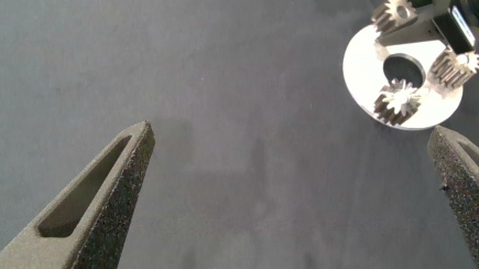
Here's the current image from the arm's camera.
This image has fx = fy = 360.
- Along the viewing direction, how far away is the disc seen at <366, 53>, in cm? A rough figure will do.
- 40 centimeters
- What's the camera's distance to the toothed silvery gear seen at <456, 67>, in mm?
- 353 millimeters
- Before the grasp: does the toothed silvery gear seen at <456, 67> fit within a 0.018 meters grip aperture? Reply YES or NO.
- NO
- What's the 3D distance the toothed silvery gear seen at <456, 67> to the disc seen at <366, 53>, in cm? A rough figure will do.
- 9 centimeters
